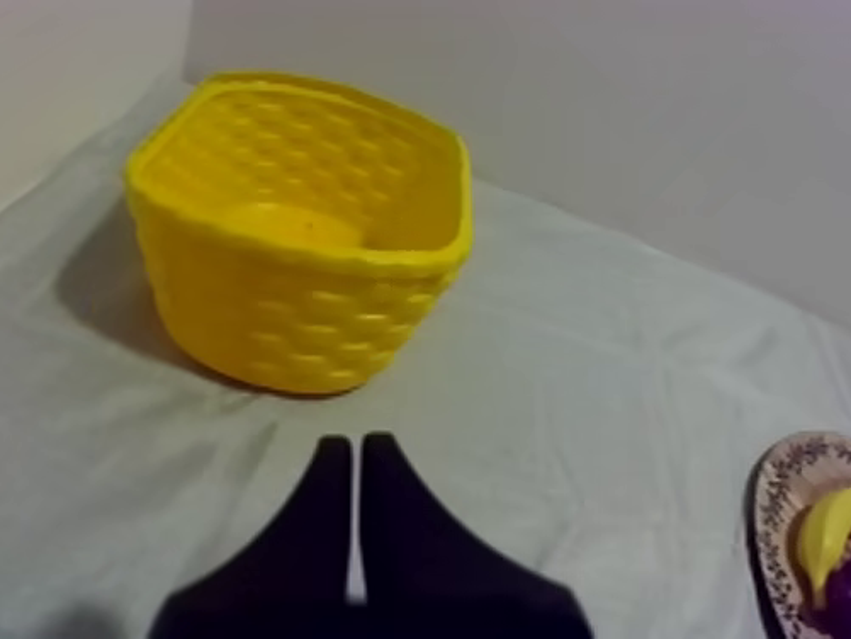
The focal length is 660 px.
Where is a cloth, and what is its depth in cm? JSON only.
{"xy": [24, 471], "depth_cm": 30.5}
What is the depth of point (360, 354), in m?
0.36
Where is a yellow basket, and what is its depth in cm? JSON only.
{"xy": [298, 182], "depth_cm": 52.3}
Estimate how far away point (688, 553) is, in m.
0.35
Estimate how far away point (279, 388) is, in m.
0.38
